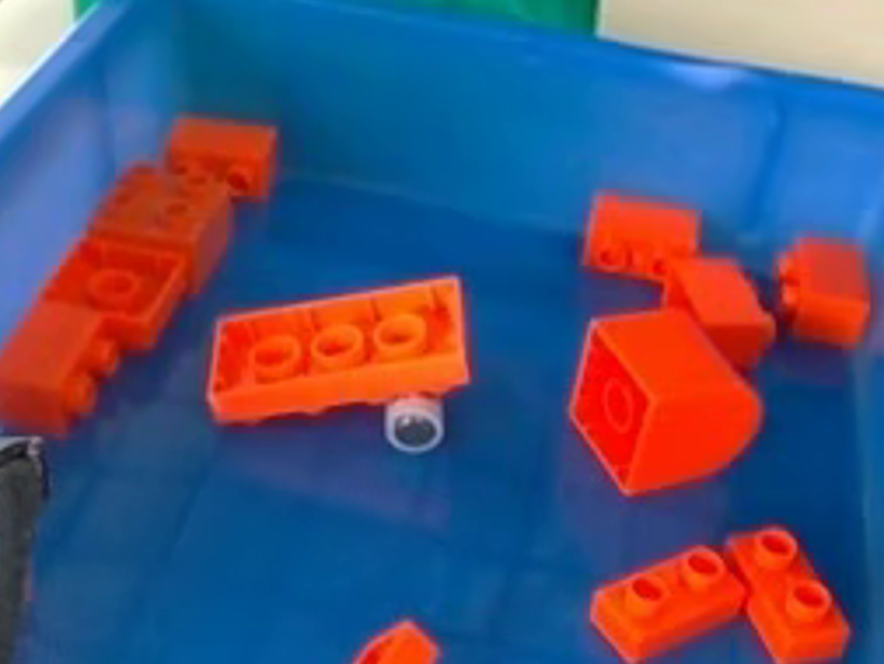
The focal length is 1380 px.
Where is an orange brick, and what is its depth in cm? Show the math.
Location: (686, 595)
Opposite edges: (607, 634), (732, 572)
Span in the image = √((732 − 607)² + (634 − 572)²) = 140 px
Actual span ≈ 2.9 cm
Distance = focal length × actual span / span in the image = 1380 × 2.9 / 140 = 28.6 cm
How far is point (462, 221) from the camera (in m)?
0.394
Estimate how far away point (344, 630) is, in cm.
27.6
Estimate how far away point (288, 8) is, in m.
0.380
